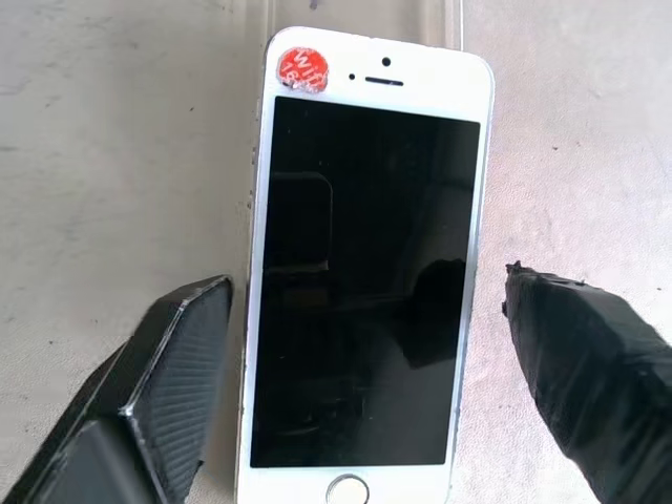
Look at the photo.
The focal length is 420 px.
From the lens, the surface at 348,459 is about 10.0 centimeters away.
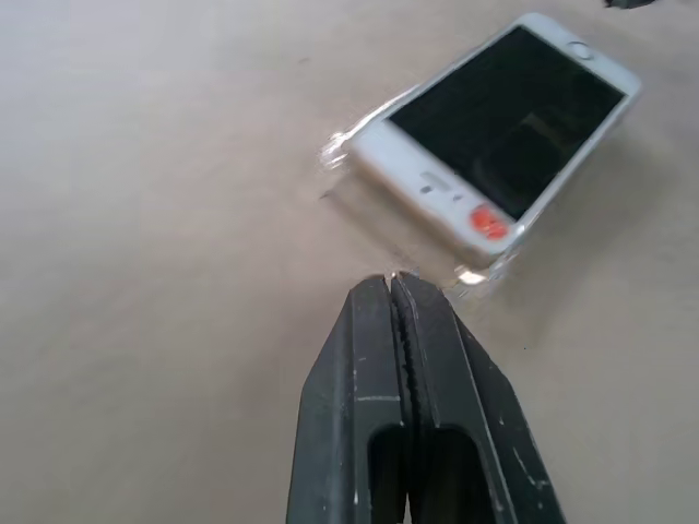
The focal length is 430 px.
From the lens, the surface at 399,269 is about 11.5 centimeters away.
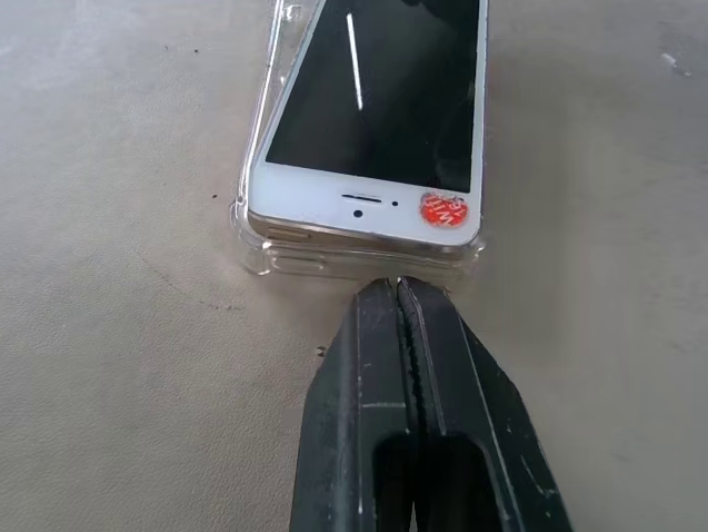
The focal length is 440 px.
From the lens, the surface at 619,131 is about 14.0 centimeters away.
